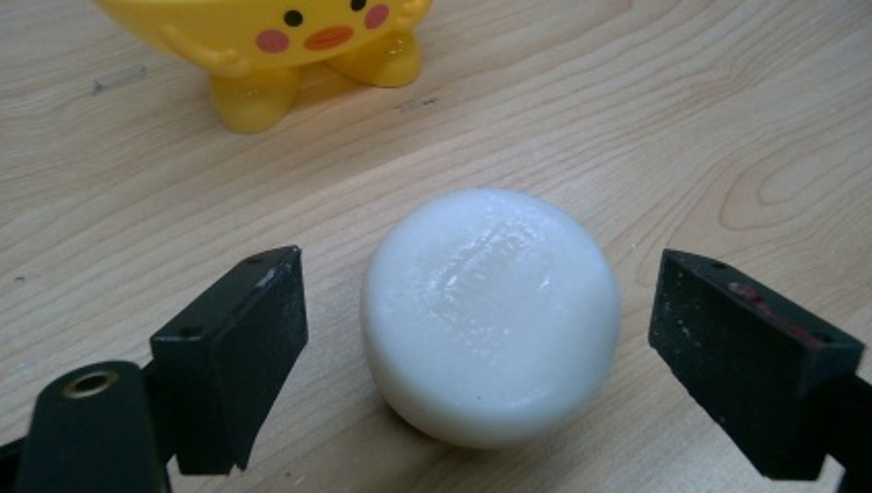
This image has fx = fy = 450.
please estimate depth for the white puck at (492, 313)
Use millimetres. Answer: 104mm
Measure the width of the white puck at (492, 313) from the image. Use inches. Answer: 2.4in
